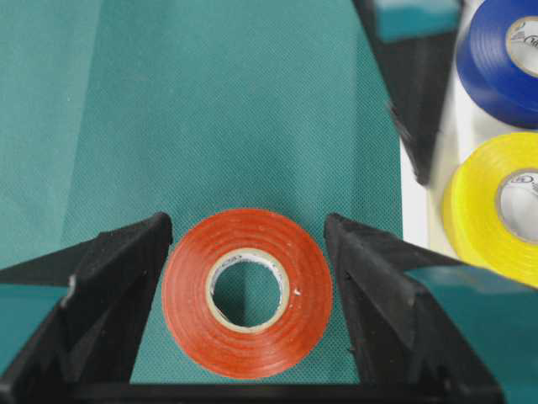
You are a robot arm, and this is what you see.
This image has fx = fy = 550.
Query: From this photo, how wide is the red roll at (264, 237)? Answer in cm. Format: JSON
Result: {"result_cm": 7.3}
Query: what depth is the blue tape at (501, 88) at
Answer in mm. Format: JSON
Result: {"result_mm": 268}
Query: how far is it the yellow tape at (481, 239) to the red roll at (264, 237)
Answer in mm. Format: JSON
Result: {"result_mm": 97}
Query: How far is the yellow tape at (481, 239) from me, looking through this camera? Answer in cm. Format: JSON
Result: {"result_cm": 24.4}
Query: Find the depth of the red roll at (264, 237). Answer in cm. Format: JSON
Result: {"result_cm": 24.5}
